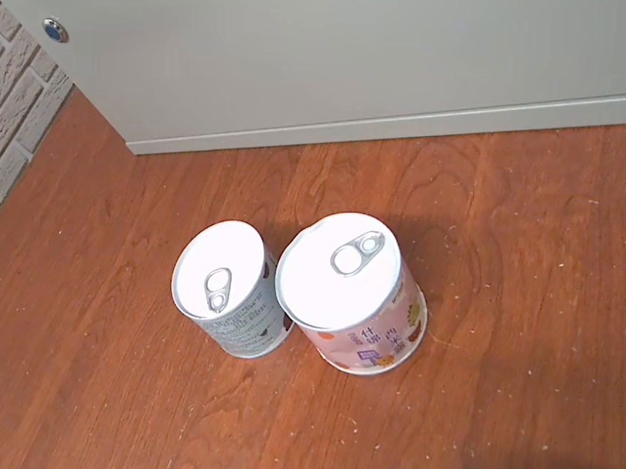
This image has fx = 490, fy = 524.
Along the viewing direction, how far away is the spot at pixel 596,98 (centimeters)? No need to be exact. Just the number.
35

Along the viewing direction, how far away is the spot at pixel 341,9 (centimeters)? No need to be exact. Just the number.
34

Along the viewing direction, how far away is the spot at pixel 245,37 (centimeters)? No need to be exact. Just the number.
38

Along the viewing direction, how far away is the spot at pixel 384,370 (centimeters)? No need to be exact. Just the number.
32

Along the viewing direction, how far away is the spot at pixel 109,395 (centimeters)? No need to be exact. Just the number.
39

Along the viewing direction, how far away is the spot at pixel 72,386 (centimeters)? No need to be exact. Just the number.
42

